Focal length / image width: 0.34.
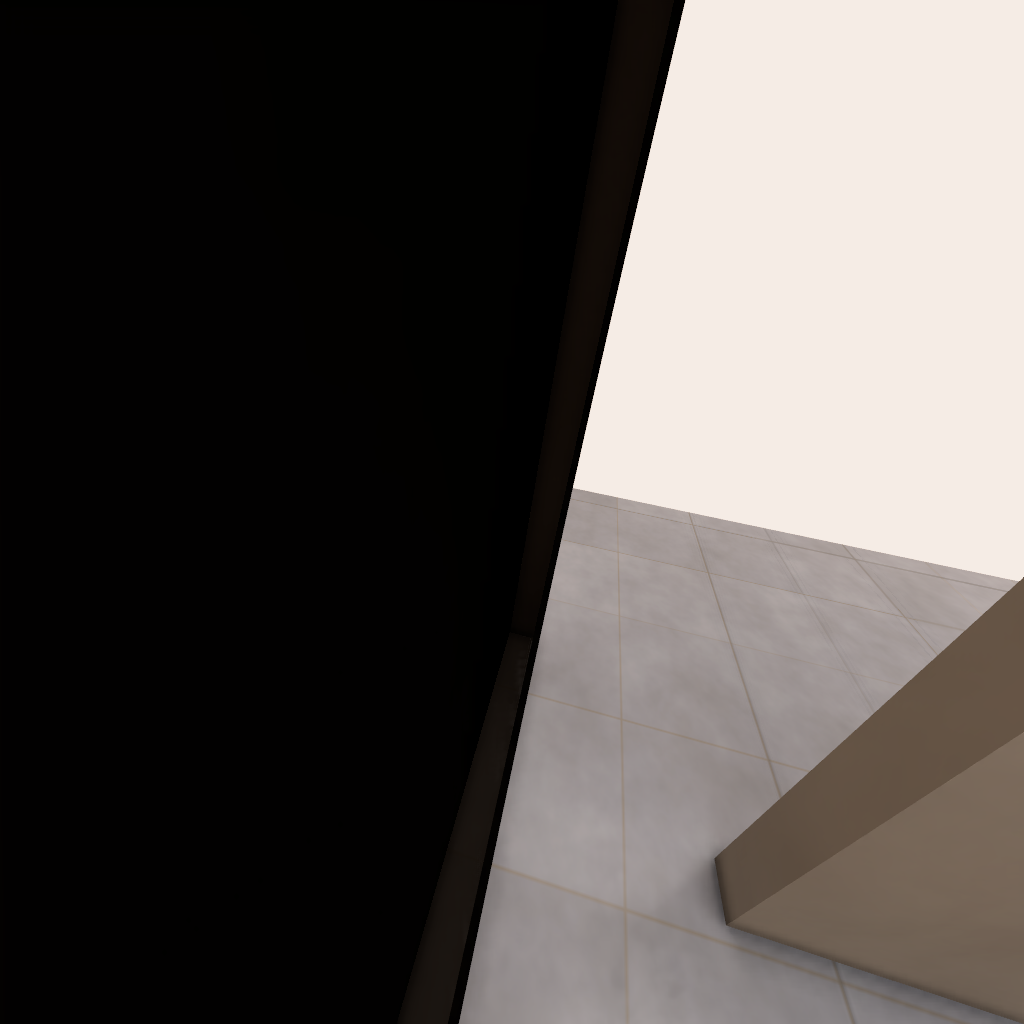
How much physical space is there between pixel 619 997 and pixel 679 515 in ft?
4.49

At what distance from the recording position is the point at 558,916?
566 millimetres

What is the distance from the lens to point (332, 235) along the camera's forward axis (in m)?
0.08

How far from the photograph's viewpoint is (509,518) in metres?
0.48

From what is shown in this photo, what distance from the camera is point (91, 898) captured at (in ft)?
0.20

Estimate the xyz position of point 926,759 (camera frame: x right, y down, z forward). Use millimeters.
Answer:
(377, 225, 354)

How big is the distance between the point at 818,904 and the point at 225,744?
2.449 feet

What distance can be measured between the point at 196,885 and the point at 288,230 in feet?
0.45

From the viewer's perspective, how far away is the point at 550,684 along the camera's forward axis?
0.88m

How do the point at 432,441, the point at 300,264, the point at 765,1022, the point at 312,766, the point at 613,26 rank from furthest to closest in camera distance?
the point at 765,1022, the point at 613,26, the point at 432,441, the point at 312,766, the point at 300,264

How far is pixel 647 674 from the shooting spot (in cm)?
93.3

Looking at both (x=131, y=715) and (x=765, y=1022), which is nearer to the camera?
(x=131, y=715)

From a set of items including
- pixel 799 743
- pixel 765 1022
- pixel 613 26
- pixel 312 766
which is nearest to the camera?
pixel 312 766

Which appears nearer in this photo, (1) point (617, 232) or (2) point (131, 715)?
(2) point (131, 715)

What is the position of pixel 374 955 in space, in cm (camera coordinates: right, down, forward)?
(-9.6, 31.0, 27.2)

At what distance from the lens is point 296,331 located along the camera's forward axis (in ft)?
0.26

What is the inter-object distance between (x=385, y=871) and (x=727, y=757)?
79.3 centimetres

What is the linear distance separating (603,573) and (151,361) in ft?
4.08

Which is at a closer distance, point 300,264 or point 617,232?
point 300,264

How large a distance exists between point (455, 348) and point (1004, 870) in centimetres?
68.4

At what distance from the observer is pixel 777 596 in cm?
123.7

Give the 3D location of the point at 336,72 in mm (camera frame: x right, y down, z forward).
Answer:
(-34, -84, 75)

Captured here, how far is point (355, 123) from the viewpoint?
0.270 ft
